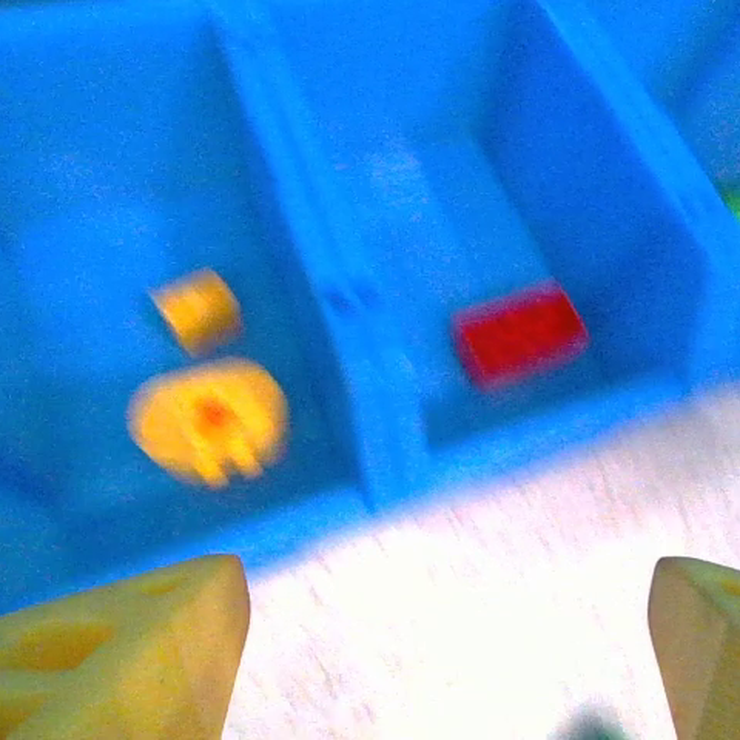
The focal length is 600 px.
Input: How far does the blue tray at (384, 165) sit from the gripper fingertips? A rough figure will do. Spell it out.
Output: three hundred twenty-two millimetres
